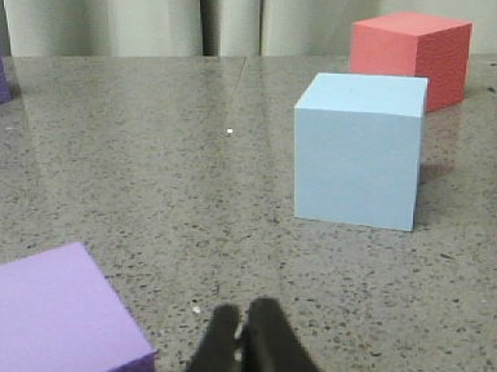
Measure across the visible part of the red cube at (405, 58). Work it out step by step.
True size ≈ 8.7 cm
Opposite edges: (350, 50), (468, 69)
Apparent size = √((468 - 350)² + (69 - 50)²) = 120 px
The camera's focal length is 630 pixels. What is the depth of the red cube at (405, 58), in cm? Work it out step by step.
Distance = focal length · true size / apparent size = 630 · 8.7 / 120 = 45.7 cm
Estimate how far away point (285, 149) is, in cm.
41.2
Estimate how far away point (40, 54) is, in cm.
65.3
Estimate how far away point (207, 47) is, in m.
0.65
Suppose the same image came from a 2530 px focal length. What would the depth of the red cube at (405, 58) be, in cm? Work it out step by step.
Distance = focal length · true size / apparent size = 2530 · 8.7 / 120 = 183.4 cm
